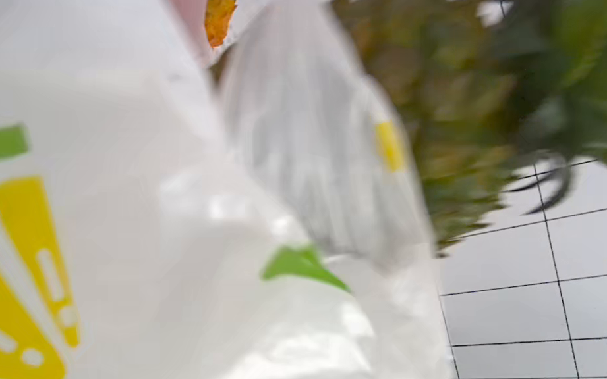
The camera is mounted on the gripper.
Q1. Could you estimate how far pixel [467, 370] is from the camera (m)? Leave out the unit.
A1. 0.68

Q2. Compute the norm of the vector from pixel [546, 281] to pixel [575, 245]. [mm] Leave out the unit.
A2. 58

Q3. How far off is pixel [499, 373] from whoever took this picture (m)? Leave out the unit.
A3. 0.66

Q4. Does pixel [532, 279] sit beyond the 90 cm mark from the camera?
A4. no

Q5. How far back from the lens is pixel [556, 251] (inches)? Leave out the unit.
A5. 24

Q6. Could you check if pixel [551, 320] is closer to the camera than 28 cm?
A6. no

